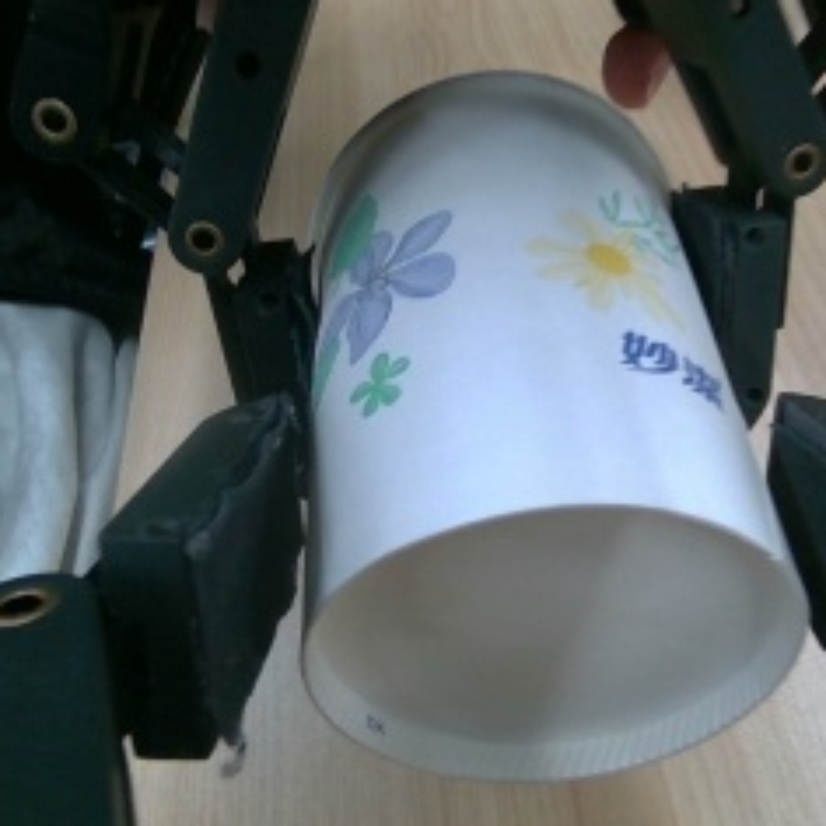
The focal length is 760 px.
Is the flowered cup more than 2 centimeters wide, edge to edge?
Yep.

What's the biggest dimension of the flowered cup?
8.5 centimeters.

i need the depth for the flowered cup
6.8 centimeters.

